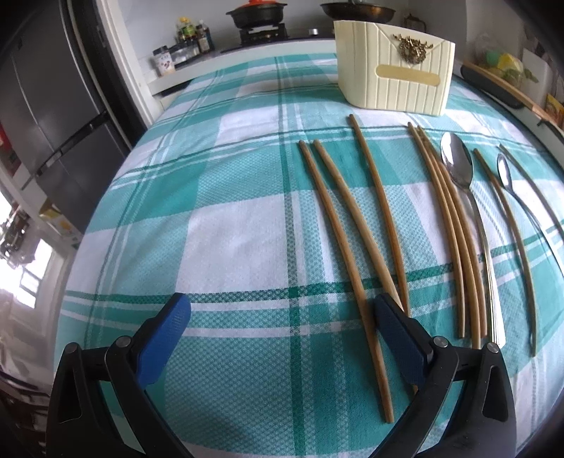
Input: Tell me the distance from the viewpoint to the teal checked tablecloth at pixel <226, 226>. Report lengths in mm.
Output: Around 159 mm
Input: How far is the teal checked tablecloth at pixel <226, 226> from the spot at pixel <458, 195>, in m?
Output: Around 0.196 m
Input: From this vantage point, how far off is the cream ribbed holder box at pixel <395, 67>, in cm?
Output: Around 18.3 cm
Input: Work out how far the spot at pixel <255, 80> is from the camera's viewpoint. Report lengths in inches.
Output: Around 15.3 in
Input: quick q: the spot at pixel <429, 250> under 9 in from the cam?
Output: Yes
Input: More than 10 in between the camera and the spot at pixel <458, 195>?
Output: No
